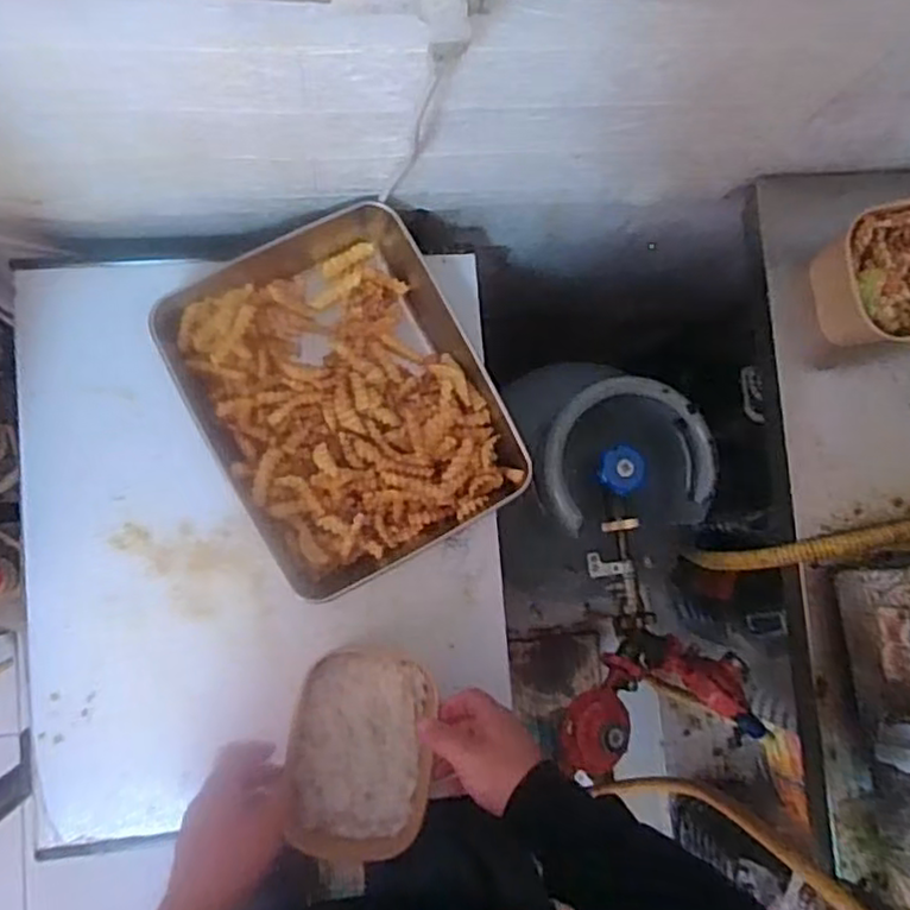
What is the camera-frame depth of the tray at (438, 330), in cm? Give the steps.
Edges: (260, 246), (427, 549)
Physical span parallel to the image plane ≈ 31.6 cm
Span in the image = sqrt((427 - 260)^2 + (549 - 246)^2) = 346 px
Focal length ≈ 800 px
Distance from the camera = focal length * physical span / span in the image = 800 * 31.6 / 346 = 73.1 cm
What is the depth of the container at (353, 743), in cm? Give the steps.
Edges: (361, 648), (361, 864)
Physical span parallel to the image plane ≈ 18.2 cm
Span in the image = 864 - 648 = 216 px
Distance from the camera = focal length * physical span / span in the image = 800 * 18.2 / 216 = 67.4 cm
